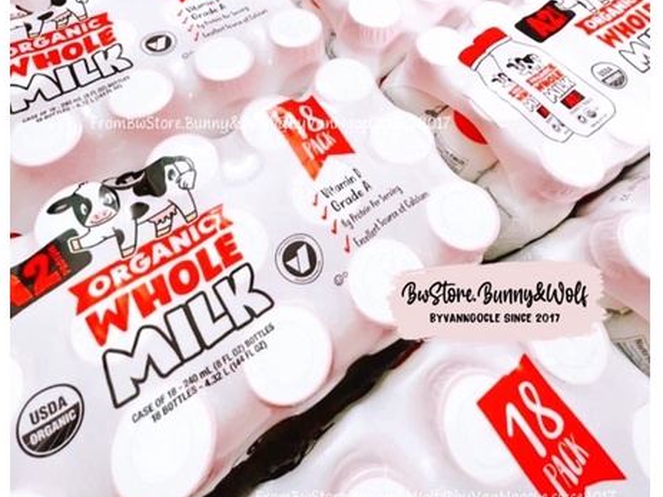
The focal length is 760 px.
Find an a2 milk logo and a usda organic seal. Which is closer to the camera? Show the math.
A2 milk logo: at (156, 274), depth ≈ 26.1 cm
Usda organic seal: at (50, 420), depth ≈ 23.2 cm
Comparison: 23.2 < 26.1
Closer: usda organic seal
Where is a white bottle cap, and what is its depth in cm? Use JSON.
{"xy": [163, 456], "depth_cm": 23.2}
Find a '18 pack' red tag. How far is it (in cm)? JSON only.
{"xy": [547, 443], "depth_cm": 25.2}
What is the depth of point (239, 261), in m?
0.266
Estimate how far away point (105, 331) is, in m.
0.247
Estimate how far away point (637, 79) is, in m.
0.330
